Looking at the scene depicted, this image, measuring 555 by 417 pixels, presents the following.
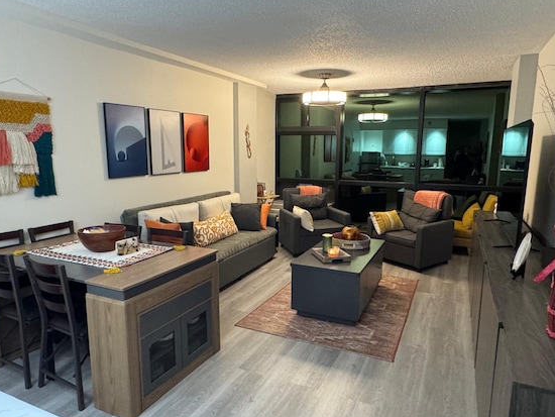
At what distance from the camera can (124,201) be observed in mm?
4125

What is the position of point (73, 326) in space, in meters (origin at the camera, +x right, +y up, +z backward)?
(-1.19, -0.69, -2.25)

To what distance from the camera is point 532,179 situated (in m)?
3.71

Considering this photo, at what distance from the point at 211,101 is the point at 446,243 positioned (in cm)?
371

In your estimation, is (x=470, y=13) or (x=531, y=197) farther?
(x=531, y=197)

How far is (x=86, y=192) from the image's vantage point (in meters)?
3.69

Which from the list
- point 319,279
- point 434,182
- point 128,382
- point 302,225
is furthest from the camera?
point 434,182

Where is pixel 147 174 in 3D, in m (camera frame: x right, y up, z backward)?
(-1.47, 0.39, -4.39)

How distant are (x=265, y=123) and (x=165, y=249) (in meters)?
4.59

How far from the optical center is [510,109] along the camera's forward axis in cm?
468

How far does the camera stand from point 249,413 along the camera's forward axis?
227 cm

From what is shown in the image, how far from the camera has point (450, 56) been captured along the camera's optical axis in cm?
419

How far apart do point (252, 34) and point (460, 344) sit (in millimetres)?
3160

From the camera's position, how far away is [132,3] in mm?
2761

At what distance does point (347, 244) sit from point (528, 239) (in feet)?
6.66

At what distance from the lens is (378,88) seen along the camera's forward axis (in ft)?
21.1

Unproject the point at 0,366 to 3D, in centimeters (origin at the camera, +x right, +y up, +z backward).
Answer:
(-195, -111, -271)

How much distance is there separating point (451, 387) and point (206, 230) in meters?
2.81

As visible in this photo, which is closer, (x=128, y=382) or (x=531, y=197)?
(x=128, y=382)

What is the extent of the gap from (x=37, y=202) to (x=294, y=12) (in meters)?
2.57

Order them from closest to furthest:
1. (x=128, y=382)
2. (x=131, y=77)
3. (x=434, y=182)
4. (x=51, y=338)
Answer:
(x=128, y=382) < (x=51, y=338) < (x=131, y=77) < (x=434, y=182)

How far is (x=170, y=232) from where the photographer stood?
3.19 m

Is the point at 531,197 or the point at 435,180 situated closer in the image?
the point at 531,197
